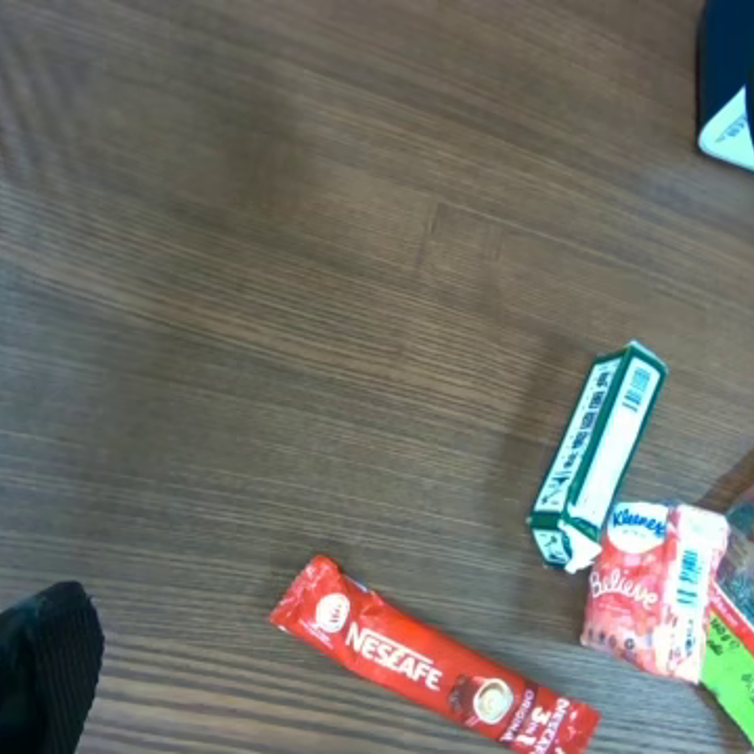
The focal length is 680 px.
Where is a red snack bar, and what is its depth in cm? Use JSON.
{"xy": [334, 614], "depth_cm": 27.4}
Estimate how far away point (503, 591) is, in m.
0.315
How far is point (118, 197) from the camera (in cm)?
28.2
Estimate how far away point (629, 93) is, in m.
0.395
